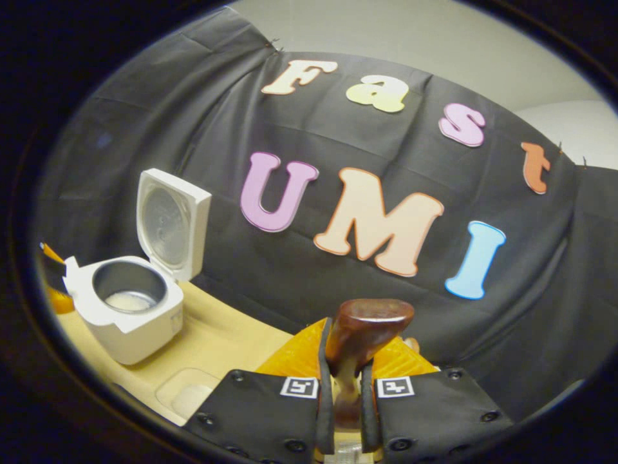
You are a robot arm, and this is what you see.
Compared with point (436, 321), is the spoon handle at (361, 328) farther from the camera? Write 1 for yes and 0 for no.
0
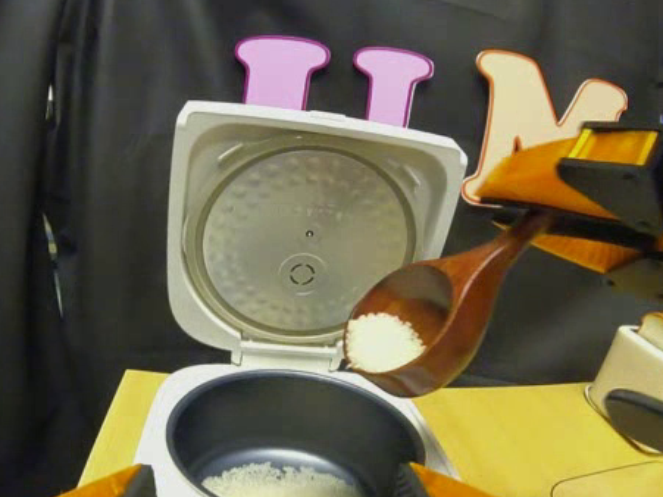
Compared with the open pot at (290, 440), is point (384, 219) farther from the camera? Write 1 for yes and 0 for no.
0
